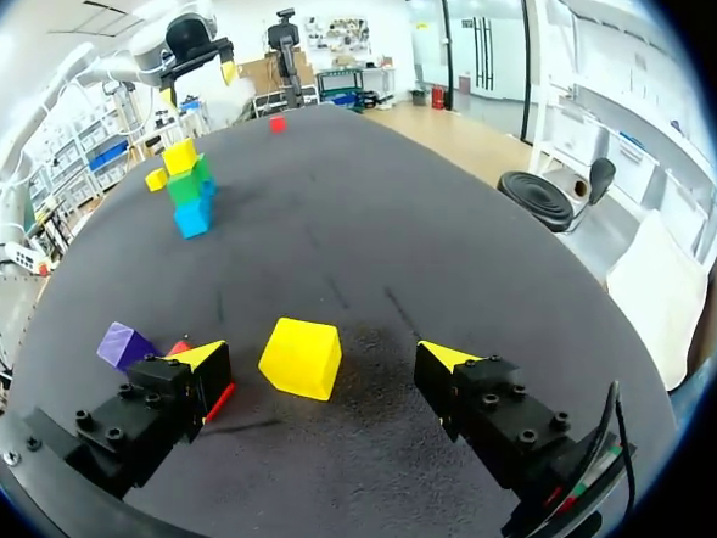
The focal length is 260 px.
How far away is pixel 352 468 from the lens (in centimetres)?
9.3

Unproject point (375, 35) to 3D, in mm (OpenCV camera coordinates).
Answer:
(452, -4097, 3154)

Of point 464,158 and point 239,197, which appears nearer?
point 239,197

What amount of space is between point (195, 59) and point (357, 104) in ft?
13.36

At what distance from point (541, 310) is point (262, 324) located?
187 millimetres

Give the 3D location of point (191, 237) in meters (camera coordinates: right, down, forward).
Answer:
(-0.171, -0.031, 0.225)

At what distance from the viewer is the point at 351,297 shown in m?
0.17

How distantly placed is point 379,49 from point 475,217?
16.365 ft

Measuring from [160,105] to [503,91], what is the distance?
5.25m

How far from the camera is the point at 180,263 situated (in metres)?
0.20

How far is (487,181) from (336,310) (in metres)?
2.10

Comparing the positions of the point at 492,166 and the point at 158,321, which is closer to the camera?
the point at 158,321

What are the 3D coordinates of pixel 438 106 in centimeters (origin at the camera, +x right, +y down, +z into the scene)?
(146.9, -275.9, 365.4)

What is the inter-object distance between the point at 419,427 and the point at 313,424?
0.05 meters

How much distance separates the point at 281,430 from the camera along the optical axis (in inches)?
4.20

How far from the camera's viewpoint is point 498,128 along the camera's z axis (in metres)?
2.98

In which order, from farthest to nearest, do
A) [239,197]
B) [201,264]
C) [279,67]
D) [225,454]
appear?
[279,67], [239,197], [201,264], [225,454]

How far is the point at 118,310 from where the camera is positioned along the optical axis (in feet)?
0.51

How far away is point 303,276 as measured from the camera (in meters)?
0.18

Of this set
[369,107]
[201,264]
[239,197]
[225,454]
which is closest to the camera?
[225,454]

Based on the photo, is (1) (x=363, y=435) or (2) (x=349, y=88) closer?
(1) (x=363, y=435)

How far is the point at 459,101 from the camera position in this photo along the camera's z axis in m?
3.50

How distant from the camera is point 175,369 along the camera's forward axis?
6.3cm
